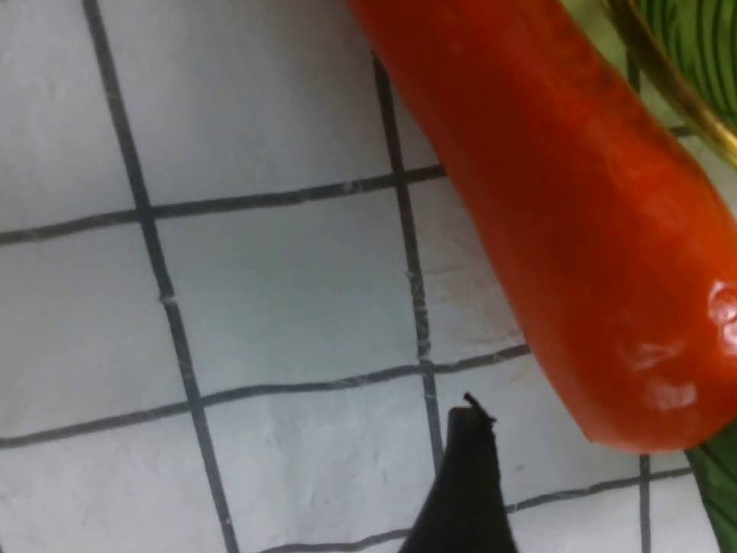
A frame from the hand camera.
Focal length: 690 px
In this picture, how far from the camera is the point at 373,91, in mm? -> I'd say 132 millimeters.
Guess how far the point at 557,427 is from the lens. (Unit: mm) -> It's roughly 160 millimeters from the lens.
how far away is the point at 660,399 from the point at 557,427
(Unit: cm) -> My estimate is 5.2 centimeters.
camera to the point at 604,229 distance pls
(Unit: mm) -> Looks like 106 millimeters.
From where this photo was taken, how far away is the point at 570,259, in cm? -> Depth: 10.9 centimeters.
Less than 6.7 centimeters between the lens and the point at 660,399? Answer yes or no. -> No
